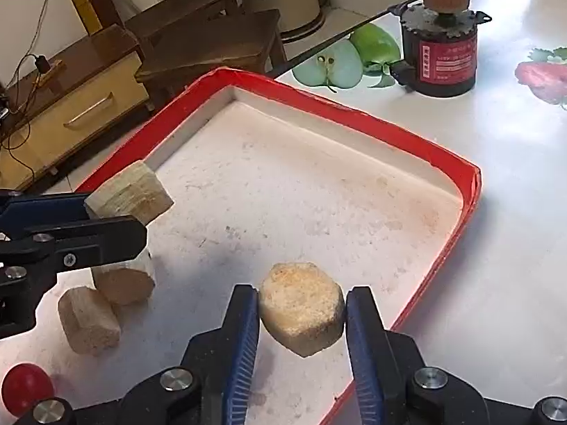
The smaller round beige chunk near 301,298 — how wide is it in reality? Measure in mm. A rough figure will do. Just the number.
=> 27
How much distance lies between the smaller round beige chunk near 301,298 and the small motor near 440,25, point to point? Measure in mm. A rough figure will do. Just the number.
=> 236
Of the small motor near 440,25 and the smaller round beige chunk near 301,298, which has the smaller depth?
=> smaller round beige chunk
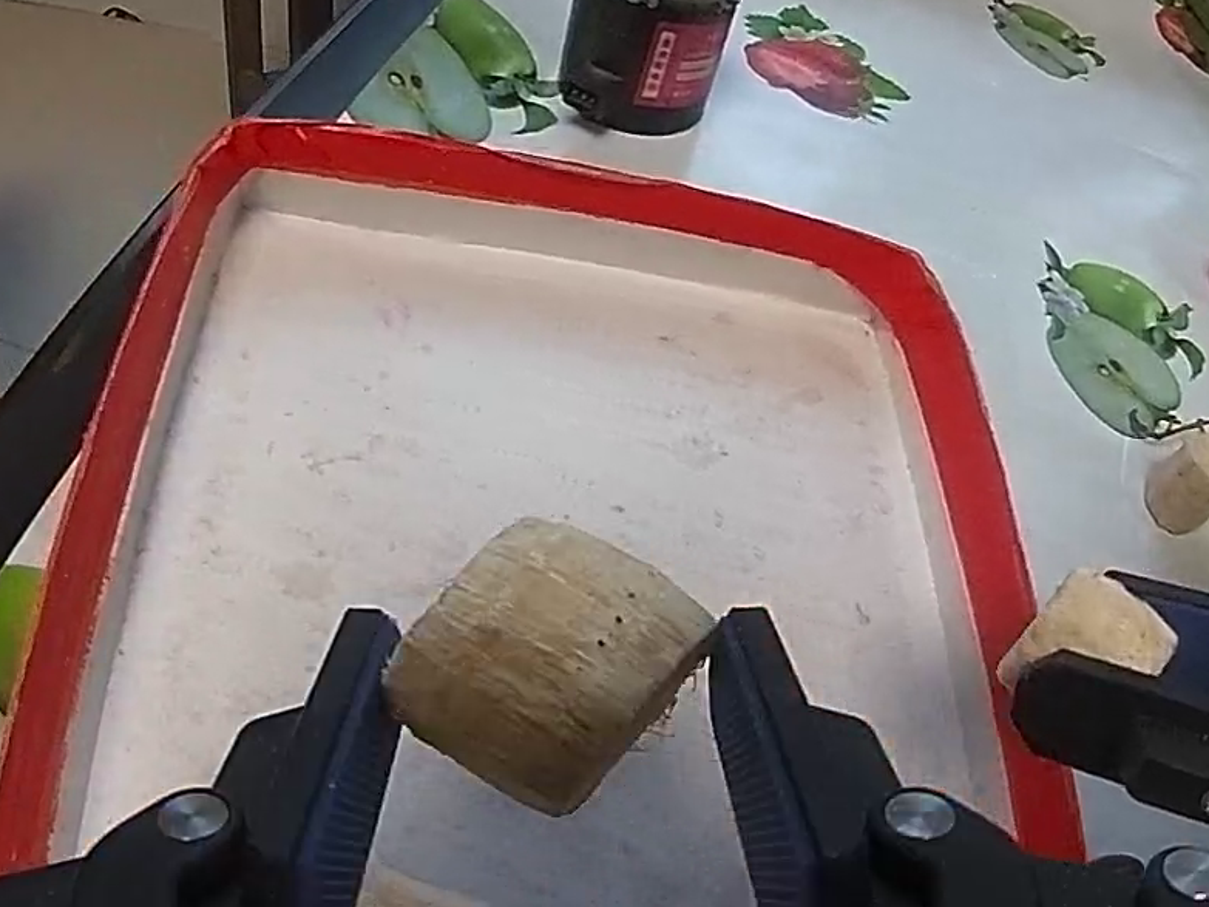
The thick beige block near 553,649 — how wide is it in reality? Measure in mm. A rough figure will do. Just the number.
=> 28
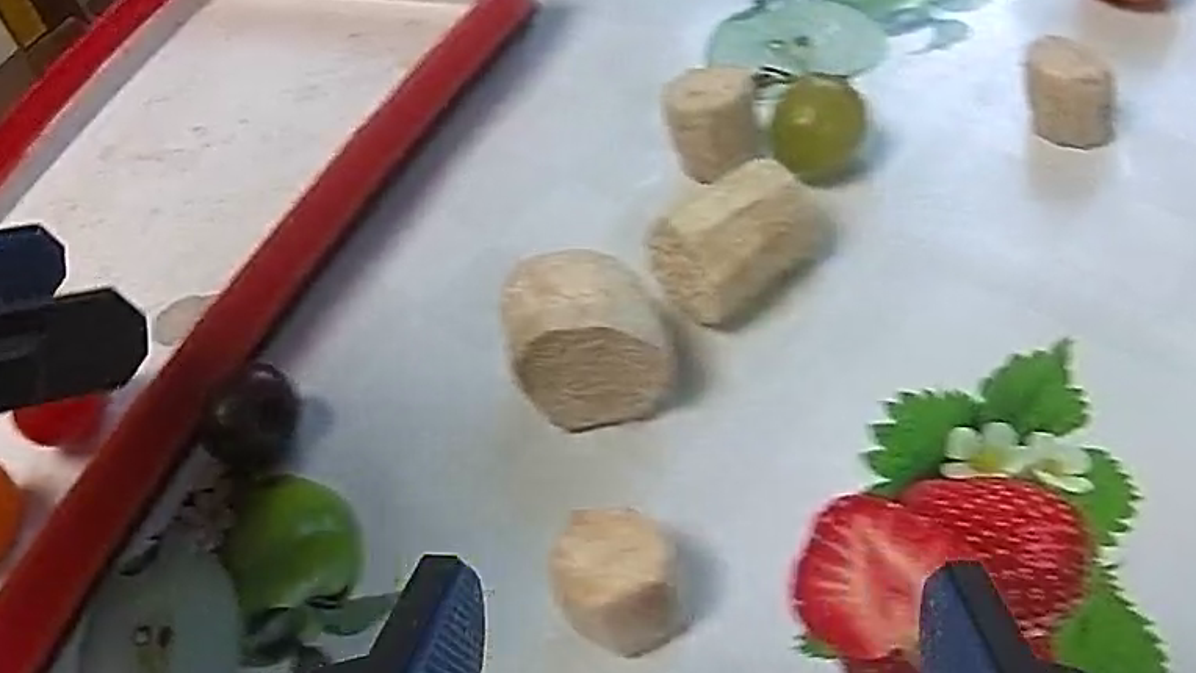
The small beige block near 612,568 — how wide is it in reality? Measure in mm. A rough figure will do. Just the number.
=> 23
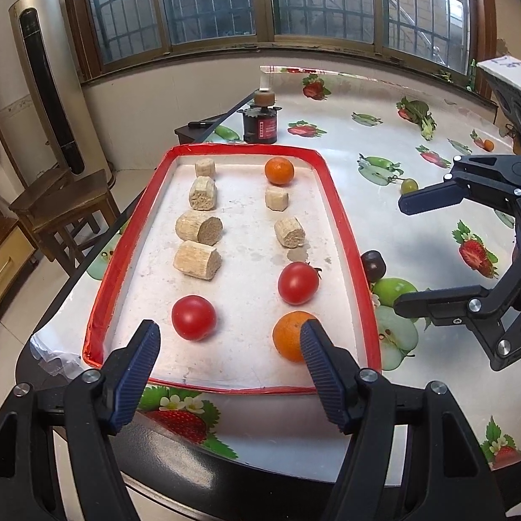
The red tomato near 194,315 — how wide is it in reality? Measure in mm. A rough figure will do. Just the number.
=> 31
